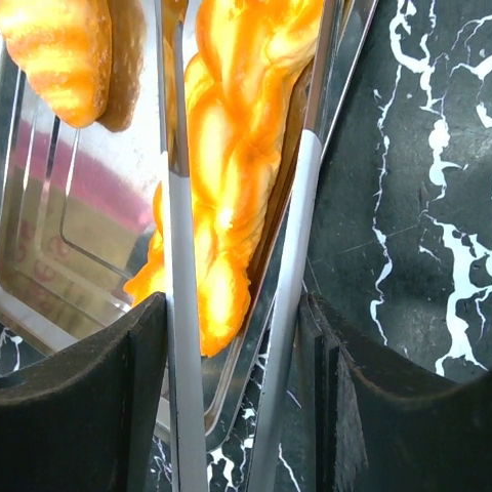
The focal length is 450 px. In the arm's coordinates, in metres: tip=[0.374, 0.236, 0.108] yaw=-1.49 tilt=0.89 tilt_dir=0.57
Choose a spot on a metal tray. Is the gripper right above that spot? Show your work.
Metal tray: pixel (63, 230)
Spot straight below the gripper: (233, 301)
Error right in the image: about -0.194 m
Error up in the image: about 0.012 m
Image right, in the arm's axes = (cos(yaw), sin(yaw)) = (cos(-1.49), sin(-1.49)) = (0.081, -0.997)
Image up, in the arm's axes = (-sin(yaw), cos(yaw)) = (0.997, 0.081)
Move = error right * image right + error up * image up = -0.194 * (0.081, -0.997) + 0.012 * (0.997, 0.081) = (-0.004, 0.194) m
Target = tip + move = (0.374, 0.236) + (-0.004, 0.194) = (0.370, 0.430) m
Length of the move = sqrt((-0.004)^2 + 0.194^2) = 0.194 m
Lined up (within 0.02 m)? 0.194 >= 0.02, so no
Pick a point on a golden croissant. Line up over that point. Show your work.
Golden croissant: pixel (255, 33)
Spot straight below the gripper: (233, 301)
Error right in the image: about -0.024 m (measured in the arm's xy plane; from this camera angle, the point appears right of the landing spot)
Error up in the image: about 0.108 m
Image right, in the arm's axes = (cos(yaw), sin(yaw)) = (cos(-1.49), sin(-1.49)) = (0.081, -0.997)
Image up, in the arm's axes = (-sin(yaw), cos(yaw)) = (0.997, 0.081)
Move = error right * image right + error up * image up = -0.024 * (0.081, -0.997) + 0.108 * (0.997, 0.081) = (0.106, 0.033) m
Target = tip + move = (0.374, 0.236) + (0.106, 0.033) = (0.480, 0.269) m
Length of the move = sqrt(0.106^2 + 0.033^2) = 0.111 m
Already lined up (within 0.02 m)? 0.111 >= 0.02, so no
